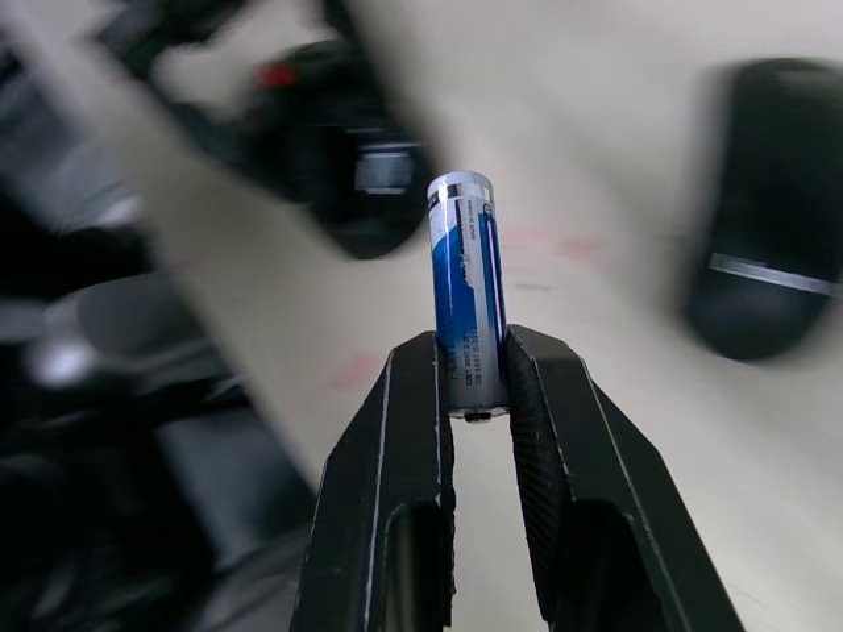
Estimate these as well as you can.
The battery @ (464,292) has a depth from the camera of 10 centimeters.
